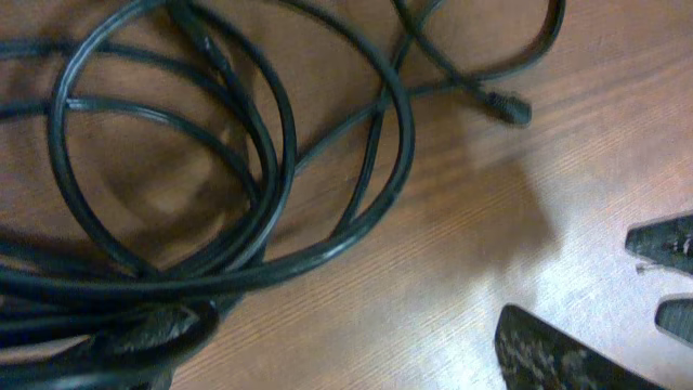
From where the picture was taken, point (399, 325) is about 189 mm away.
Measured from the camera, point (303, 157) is 172 mm away.
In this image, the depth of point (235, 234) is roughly 151 mm.
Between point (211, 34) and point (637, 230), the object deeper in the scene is point (637, 230).
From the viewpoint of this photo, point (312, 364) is 171 mm away.
